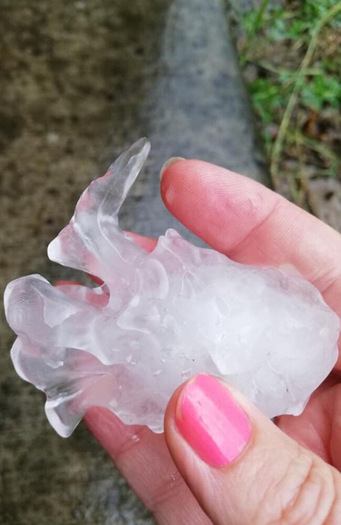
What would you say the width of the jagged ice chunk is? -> roughly 5.5 centimetres
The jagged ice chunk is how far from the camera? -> That's 18.3 centimetres.
